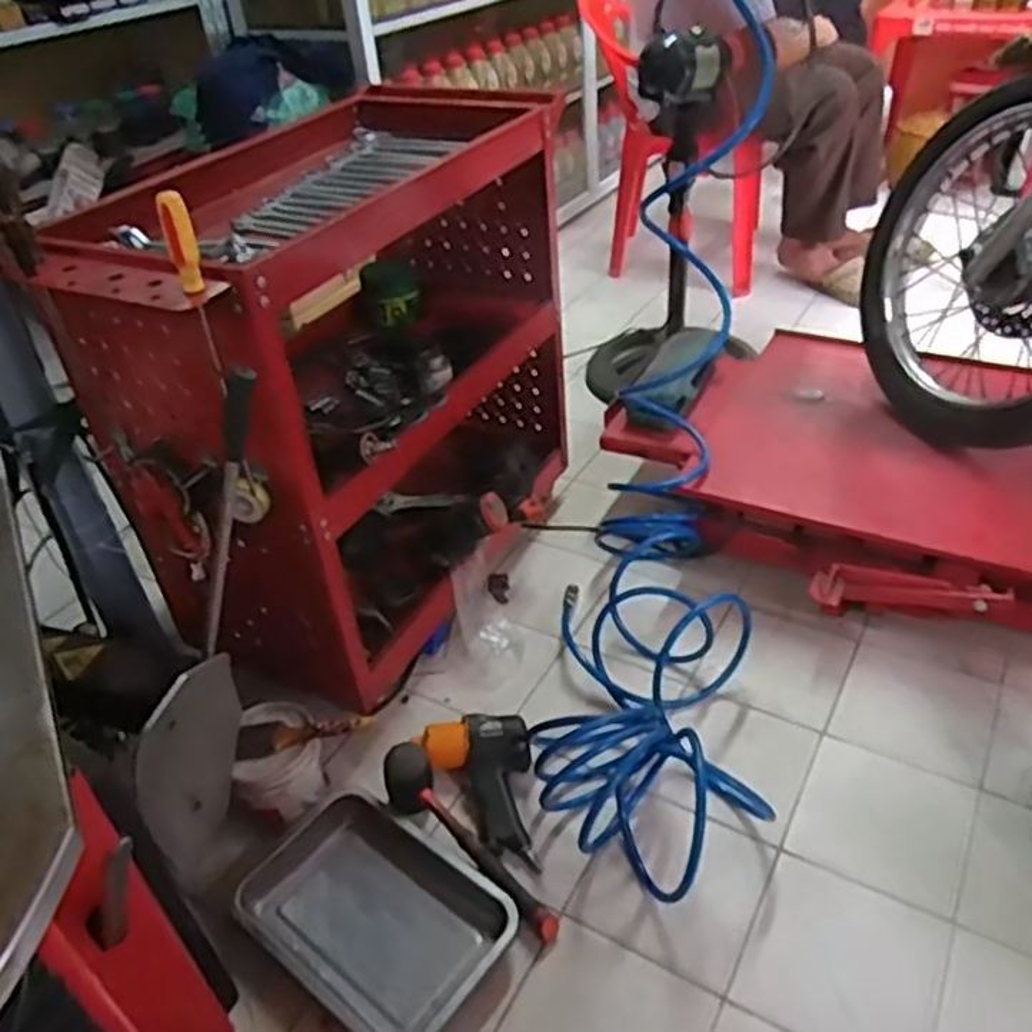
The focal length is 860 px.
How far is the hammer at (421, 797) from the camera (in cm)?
103.4
